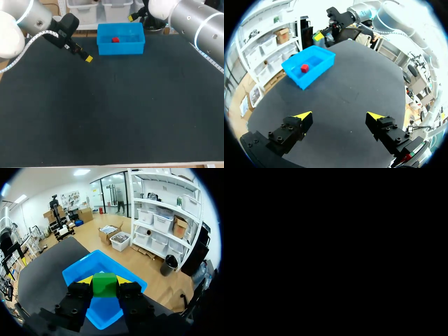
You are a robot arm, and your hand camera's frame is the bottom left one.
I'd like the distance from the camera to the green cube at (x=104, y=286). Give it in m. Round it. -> 0.09 m
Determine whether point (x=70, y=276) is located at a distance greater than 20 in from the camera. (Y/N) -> N
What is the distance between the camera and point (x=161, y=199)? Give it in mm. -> 793 mm
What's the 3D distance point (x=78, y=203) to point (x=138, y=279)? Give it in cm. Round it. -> 440 cm
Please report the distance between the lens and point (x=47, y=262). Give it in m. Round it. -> 0.36 m
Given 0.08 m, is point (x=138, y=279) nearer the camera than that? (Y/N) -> N
